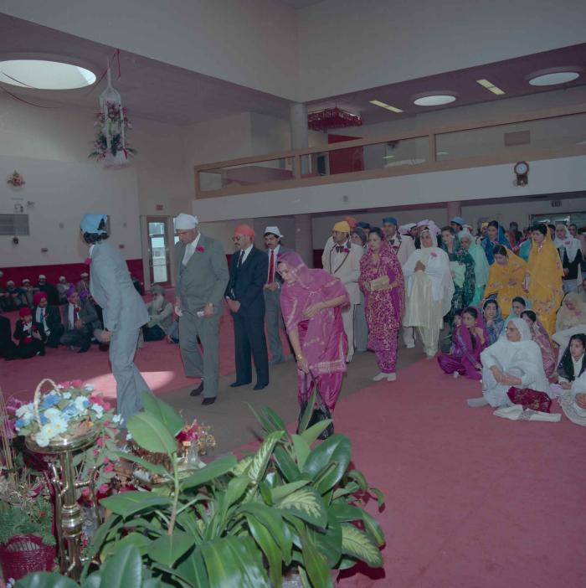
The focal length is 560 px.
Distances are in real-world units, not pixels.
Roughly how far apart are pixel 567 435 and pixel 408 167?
24.1 feet

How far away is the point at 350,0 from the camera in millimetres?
11750

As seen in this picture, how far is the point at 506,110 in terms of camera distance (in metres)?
14.4

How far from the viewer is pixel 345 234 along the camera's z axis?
19.2 feet

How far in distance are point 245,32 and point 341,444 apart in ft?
35.1

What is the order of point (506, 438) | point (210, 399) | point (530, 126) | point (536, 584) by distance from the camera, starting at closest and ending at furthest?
point (536, 584) < point (506, 438) < point (210, 399) < point (530, 126)

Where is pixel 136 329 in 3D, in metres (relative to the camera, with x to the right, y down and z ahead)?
(-1.08, 0.25, 3.89)

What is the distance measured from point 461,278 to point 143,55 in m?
6.06

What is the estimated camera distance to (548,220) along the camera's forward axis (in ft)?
45.3

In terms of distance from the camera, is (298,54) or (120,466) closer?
(120,466)

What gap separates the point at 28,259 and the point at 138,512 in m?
12.5

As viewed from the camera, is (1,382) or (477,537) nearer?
(477,537)

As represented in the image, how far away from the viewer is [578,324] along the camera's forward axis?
5.08m

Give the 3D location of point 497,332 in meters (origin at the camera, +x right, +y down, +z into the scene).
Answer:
(1.97, 0.38, 5.43)

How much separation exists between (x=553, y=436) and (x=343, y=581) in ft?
6.75

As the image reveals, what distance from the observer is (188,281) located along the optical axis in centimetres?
464

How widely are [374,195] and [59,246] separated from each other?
7762mm

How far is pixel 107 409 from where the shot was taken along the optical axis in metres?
2.21

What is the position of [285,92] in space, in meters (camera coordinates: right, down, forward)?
(-0.16, -4.41, 12.34)

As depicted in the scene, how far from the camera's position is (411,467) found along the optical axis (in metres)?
3.26

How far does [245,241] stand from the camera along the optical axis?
5.05 m

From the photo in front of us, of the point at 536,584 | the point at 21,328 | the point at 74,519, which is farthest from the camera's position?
the point at 21,328
